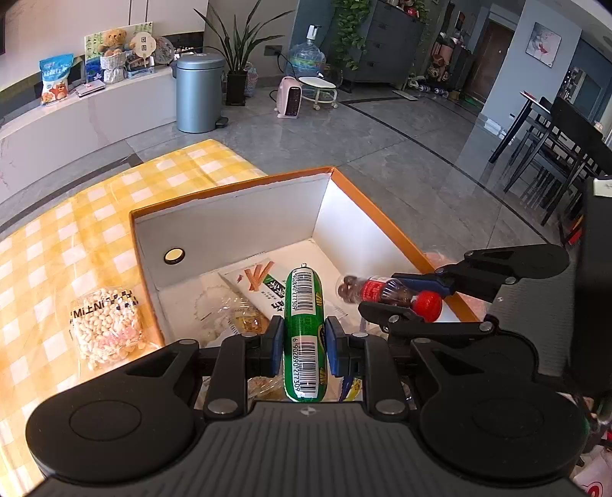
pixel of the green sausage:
304,329
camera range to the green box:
not in this picture
